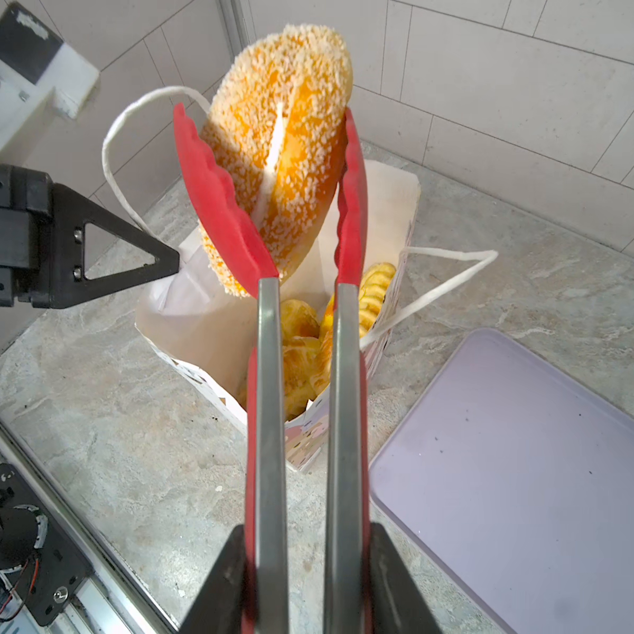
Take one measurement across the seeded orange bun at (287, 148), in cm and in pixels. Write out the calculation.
True size ≈ 5.7 cm
Edges: (207, 119), (342, 168)
Size in the image = √((342 - 207)² + (168 - 119)²) = 144 px
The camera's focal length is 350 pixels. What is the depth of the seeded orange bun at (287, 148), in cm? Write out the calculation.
Depth = focal length · true size / size in the image = 350 · 5.7 / 144 = 13.9 cm
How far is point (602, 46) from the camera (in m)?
0.390
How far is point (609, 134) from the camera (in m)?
0.443
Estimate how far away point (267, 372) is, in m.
0.094
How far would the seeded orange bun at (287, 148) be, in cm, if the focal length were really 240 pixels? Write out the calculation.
Depth = focal length · true size / size in the image = 240 · 5.7 / 144 = 9.5 cm
